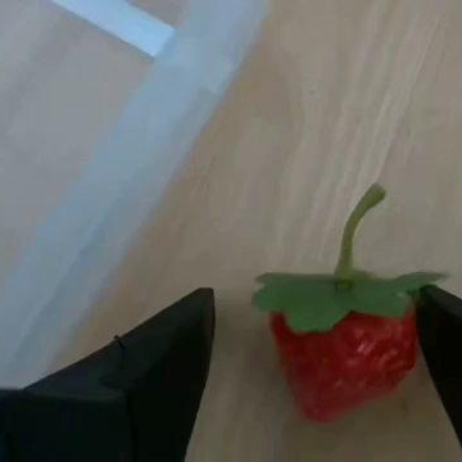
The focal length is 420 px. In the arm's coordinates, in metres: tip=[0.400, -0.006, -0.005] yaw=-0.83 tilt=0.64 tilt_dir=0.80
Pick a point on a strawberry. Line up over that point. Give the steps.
Strawberry: at (347, 347)
Spot straight below the gripper: (315, 303)
Gap right in the image ≈ 0.005 m
Gap up in the image ≈ -0.011 m
Image right, in the arm's axes = (cos(yaw), sin(yaw)) = (cos(-0.83), sin(-0.83)) = (0.675, -0.738)
Image up, in the arm's axes = (-sin(yaw), cos(yaw)) = (0.738, 0.675)
Move = gap right × image right + gap up × image up = 0.005 × (0.675, -0.738) + (-0.011) × (0.738, 0.675) = (-0.005, -0.011) m
Goal = tip + move = (0.400, -0.006) + (-0.005, -0.011) = (0.395, -0.017) m
Distance to move = √((-0.005)² + (-0.011)²) = 0.012 m
Already lined up (within 0.02 m)? 0.012 < 0.02, so yes
